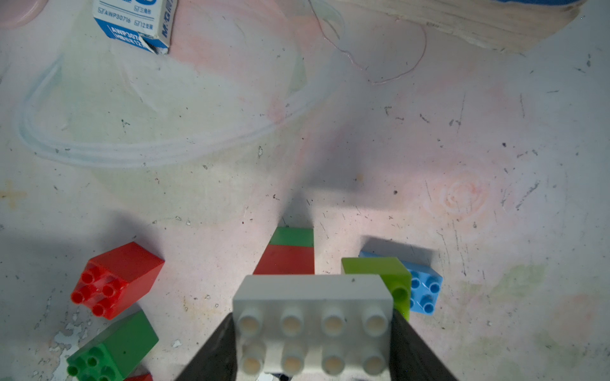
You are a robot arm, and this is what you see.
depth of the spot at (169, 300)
19.9 centimeters
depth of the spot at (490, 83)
17.8 centimeters
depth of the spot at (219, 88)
18.2 centimeters
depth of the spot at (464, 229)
18.9 centimeters
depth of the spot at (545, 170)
18.3 centimeters
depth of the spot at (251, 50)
17.8 centimeters
